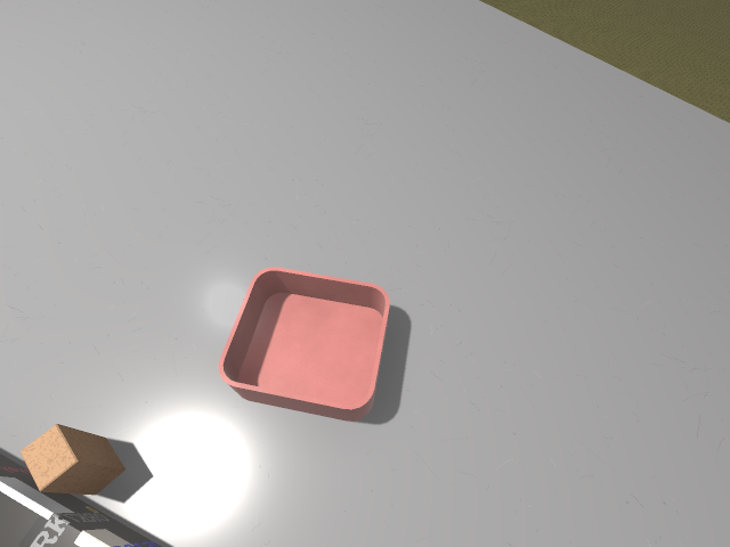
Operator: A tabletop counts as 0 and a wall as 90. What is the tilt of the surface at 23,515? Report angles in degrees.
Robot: 0°
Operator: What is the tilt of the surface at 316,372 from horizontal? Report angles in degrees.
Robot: 0°
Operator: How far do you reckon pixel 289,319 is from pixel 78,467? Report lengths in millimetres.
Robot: 176 millimetres
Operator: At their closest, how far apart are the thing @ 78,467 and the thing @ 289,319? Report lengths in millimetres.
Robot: 94 millimetres
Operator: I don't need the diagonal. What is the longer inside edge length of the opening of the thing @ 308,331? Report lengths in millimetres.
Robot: 112 millimetres
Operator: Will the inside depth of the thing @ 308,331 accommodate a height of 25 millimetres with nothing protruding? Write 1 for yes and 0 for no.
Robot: 1
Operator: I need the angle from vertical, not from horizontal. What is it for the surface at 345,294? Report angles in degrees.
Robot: 0°
